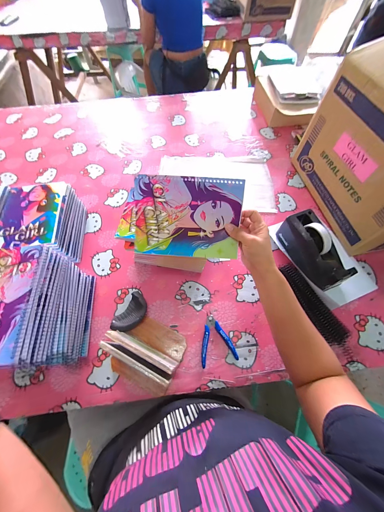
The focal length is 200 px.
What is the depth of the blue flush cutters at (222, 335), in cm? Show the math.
Edge pixels: (211, 315), (203, 368)
Real size parallel to the image plane: about 13.1 cm
Apparent size = sqrt((211 - 203)^2 + (368 - 315)^2) = 54 px
Depth = focal length * real size / apparent size = 200 * 13.1 / 54 = 48.5 cm
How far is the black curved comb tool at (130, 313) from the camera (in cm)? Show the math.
Edge pixels: (140, 291), (111, 329)
Real size parallel to the image plane: about 12.0 cm
Apparent size = sqrt((140 - 111)^2 + (329 - 291)^2) = 48 px
Depth = focal length * real size / apparent size = 200 * 12.0 / 48 = 50.0 cm
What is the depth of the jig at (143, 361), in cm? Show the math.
Edge pixels: (106, 331), (176, 370)
Real size parallel to the image plane: about 16.8 cm
Apparent size = sqrt((176 - 106)^2 + (370 - 331)^2) = 80 px
Depth = focal length * real size / apparent size = 200 * 16.8 / 80 = 42.0 cm
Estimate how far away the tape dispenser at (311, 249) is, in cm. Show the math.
Edge pixels: (288, 216), (338, 284)
Real size parallel to the image plane: about 22.1 cm
Apparent size = sqrt((338 - 288)^2 + (284 - 216)^2) = 84 px
Depth = focal length * real size / apparent size = 200 * 22.1 / 84 = 52.6 cm
